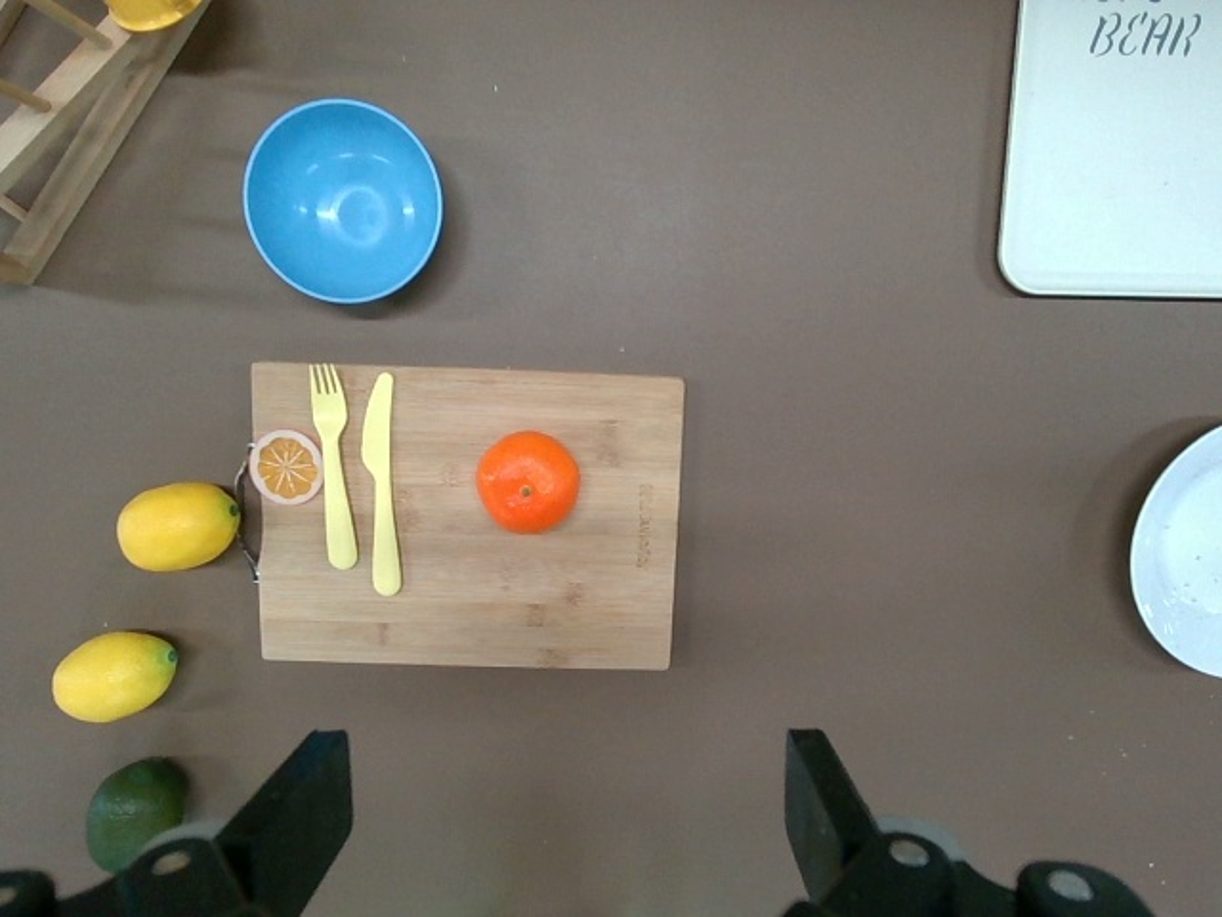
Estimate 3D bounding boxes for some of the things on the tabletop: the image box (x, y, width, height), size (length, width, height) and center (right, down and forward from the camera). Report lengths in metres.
yellow lemon: [116, 481, 125, 90], [0.076, 0.061, 0.057], [-0.319, 0.048, 0.560] m
blue bowl: [244, 99, 199, 205], [0.133, 0.131, 0.047], [-0.189, -0.183, 0.538] m
yellow lemon: [52, 630, 126, 92], [0.075, 0.060, 0.056], [-0.377, 0.163, 0.573] m

